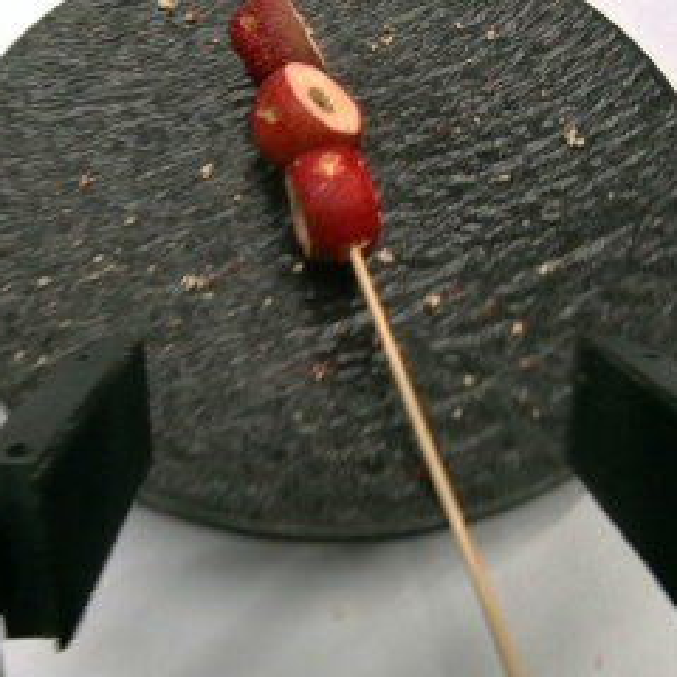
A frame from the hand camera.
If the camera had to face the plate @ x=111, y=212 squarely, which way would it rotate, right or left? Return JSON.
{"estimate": "left"}

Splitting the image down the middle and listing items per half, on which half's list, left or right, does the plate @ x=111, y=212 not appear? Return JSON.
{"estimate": "right"}

